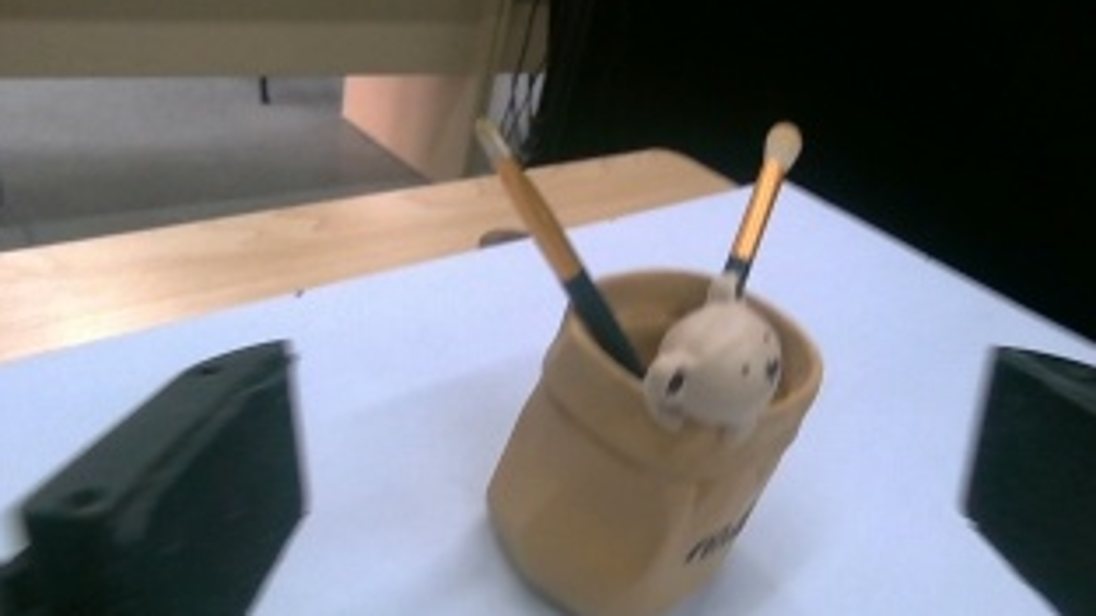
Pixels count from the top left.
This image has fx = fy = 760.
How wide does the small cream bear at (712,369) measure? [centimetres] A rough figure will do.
3
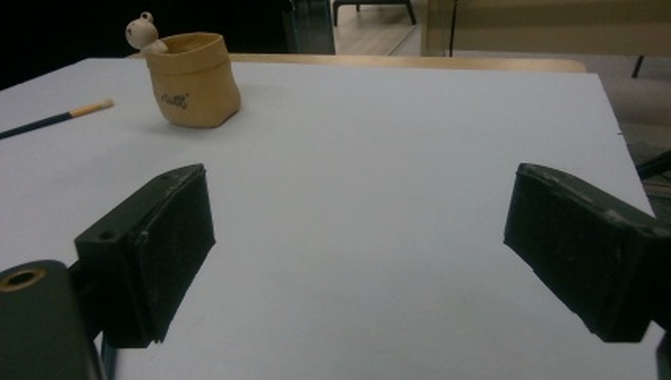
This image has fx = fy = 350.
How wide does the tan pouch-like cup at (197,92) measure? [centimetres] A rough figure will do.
8
